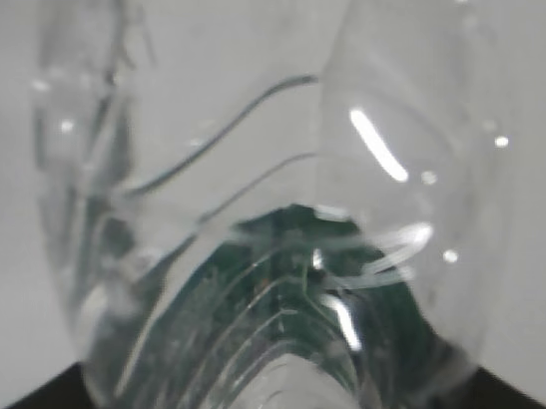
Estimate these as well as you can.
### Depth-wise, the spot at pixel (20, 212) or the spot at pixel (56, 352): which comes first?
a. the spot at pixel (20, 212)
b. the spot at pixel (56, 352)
a

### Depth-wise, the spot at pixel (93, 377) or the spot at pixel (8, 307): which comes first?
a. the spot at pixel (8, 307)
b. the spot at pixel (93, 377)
b

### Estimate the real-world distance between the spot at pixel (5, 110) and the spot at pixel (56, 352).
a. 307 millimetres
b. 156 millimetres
b

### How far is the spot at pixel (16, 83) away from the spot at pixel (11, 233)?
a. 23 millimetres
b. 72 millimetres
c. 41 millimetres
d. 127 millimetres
b

